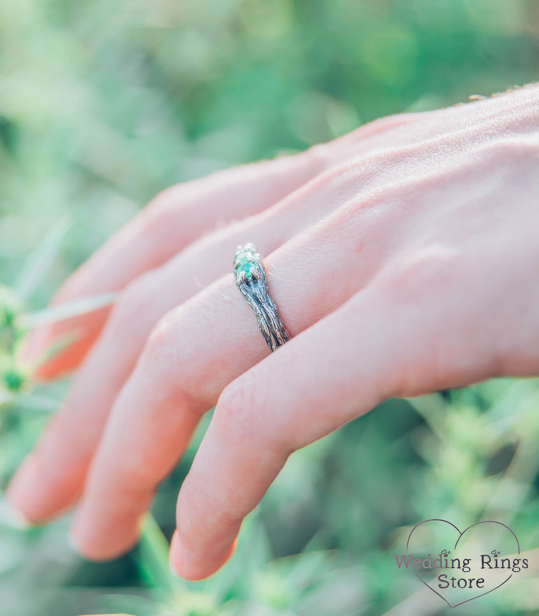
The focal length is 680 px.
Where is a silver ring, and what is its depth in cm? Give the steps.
Location: (258, 294)
Edges: (240, 246), (278, 346)
Size in the image = sqrt((278 - 240)**2 + (346 - 246)**2) = 107 px
Real size ~ 1.8 cm
Distance = focal length * real size / size in the image = 680 * 1.8 / 107 = 11.4 cm
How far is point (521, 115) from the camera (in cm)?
11.3
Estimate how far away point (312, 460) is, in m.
0.170
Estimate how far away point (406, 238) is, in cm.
10.7
